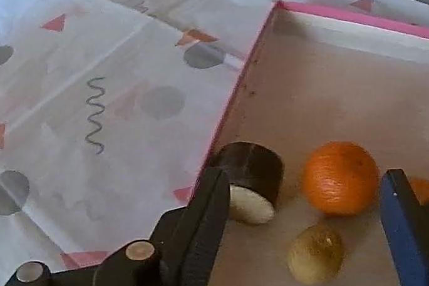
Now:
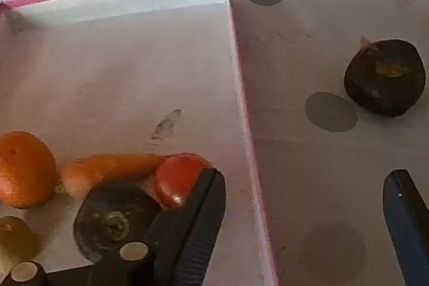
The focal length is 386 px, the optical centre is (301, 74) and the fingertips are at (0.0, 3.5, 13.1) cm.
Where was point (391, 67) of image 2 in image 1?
out of view
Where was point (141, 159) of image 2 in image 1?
out of view
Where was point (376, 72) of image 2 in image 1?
out of view
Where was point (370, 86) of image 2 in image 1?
out of view
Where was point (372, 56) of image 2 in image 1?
out of view
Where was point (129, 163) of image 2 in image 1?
out of view
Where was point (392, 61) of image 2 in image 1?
out of view
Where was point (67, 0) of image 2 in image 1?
[350, 25]
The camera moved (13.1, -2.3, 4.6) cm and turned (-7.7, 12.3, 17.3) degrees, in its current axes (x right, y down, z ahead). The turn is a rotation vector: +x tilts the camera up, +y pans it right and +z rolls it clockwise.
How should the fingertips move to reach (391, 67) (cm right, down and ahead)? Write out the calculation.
In image 1: out of view, so can't triangulate
Estimated depth: about 21.8 cm
Right of the camera = (x - centre x) * depth / focal length = (391 - 301) * 21.8 / 386 = 5.1 cm
Down from the camera = (y - centre y) * depth / focal length = (67 - 74) * 21.8 / 386 = -0.4 cm
From the fingertips = (right, down, depth) - fingertips = (5.1, -0.4, 21.8) - (0.0, 3.5, 13.1) = (5.1, -3.9, 8.7) cm
If I closed now, would that point be between the fingertips? no
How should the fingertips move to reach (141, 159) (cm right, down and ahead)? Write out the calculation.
In image 1: out of view, so can't triangulate
Estimated depth: about 17.4 cm
Right of the camera: about -7.8 cm
Down from the camera: about 4.2 cm
From the fingertips = (right, down, depth) - fingertips = (-7.8, 4.2, 17.4) - (0.0, 3.5, 13.1) = (-7.8, 0.7, 4.3) cm
If I closed now, would that point be between the fingertips? no
